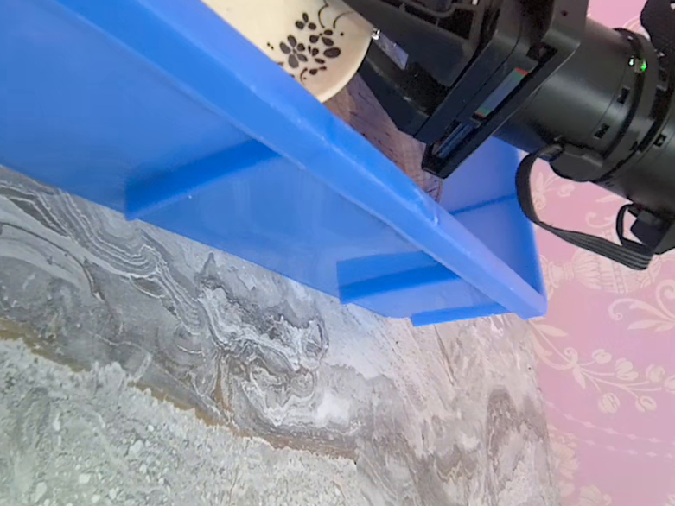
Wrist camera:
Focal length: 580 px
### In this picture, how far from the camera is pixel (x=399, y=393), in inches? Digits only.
15.4

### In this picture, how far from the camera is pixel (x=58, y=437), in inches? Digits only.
6.7

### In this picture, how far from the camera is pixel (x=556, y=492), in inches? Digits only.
27.4

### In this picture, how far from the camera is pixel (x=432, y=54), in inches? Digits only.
9.1

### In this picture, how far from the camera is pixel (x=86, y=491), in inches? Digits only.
6.9

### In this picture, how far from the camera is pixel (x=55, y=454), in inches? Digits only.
6.6

